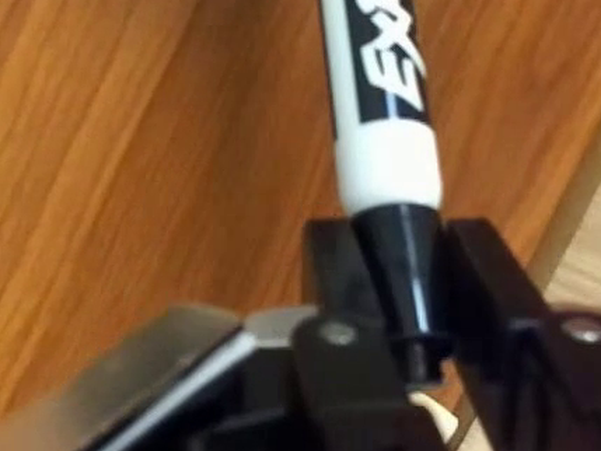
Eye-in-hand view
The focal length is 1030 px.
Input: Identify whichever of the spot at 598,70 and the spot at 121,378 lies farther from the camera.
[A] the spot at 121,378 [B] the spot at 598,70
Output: [B]
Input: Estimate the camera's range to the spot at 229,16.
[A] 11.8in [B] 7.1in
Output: [A]
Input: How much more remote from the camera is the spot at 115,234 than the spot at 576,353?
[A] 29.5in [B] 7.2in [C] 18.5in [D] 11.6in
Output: [B]
